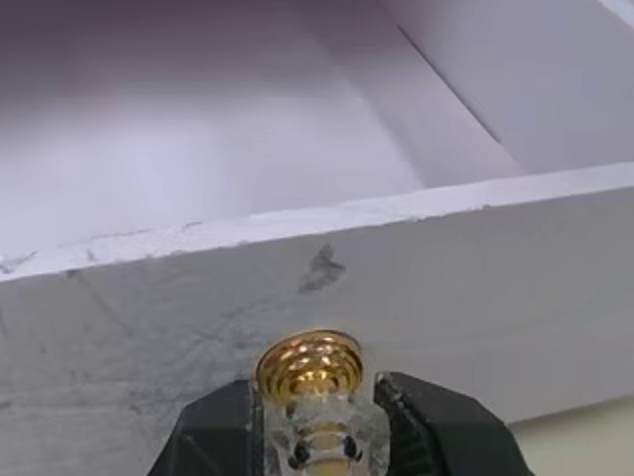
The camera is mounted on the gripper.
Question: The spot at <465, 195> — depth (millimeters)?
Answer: 91 millimeters

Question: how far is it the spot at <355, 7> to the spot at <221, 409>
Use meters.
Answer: 0.159 meters

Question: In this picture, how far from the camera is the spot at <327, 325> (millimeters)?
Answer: 94 millimeters

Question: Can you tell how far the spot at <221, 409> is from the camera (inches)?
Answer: 3.2 inches

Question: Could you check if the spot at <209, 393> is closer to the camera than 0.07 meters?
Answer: No

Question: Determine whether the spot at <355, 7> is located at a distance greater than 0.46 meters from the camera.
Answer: No

